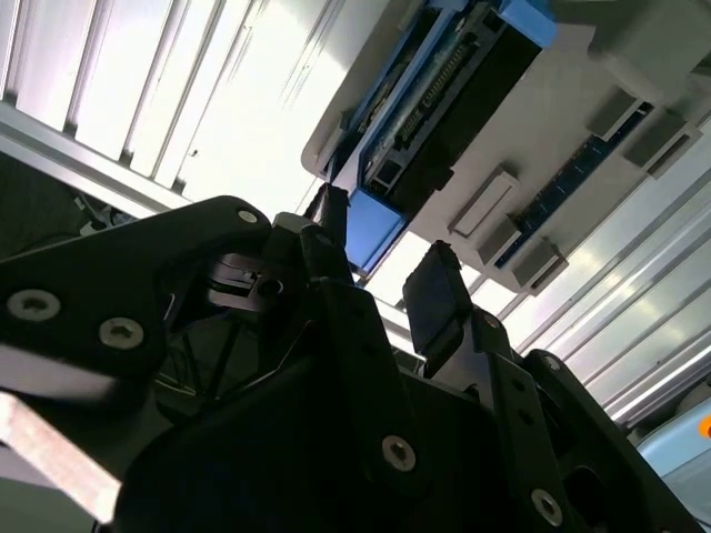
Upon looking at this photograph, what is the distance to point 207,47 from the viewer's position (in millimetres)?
276

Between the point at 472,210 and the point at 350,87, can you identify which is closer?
the point at 350,87

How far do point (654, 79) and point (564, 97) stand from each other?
0.476 feet

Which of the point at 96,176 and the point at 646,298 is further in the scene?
the point at 646,298

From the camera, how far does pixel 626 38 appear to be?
0.138 meters

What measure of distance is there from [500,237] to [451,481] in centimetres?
26.7

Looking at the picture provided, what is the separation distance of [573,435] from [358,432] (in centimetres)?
6.0

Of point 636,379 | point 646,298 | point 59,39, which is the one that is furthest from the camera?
point 636,379

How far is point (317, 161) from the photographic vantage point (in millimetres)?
302

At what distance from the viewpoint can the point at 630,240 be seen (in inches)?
13.35

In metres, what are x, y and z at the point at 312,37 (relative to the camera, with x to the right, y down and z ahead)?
(-0.025, -0.141, 0.272)

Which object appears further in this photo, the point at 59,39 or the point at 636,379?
the point at 636,379

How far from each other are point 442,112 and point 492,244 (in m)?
0.195

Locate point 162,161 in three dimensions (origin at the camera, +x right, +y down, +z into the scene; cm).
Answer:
(-13.7, -7.4, 31.5)

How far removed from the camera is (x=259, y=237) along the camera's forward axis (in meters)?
0.104

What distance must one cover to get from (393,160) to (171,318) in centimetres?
9.2

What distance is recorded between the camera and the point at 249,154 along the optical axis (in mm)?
312

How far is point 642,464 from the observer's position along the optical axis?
9.1cm

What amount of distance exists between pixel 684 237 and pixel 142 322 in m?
0.395

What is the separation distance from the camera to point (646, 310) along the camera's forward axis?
1.221 ft

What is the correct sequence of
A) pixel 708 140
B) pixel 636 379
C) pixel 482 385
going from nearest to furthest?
pixel 482 385
pixel 708 140
pixel 636 379

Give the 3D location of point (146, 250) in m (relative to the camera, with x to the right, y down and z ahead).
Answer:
(-0.038, -0.003, 0.081)

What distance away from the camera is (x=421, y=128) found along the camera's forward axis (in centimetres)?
14.6
